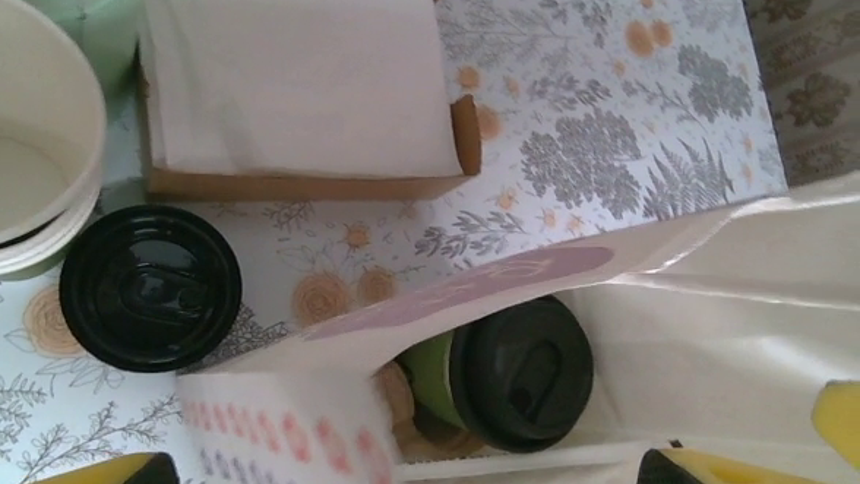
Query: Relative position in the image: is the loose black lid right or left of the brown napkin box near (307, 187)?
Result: left
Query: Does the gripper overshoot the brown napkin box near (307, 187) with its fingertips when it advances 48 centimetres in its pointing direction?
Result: yes
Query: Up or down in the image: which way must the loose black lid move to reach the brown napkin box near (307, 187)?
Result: up
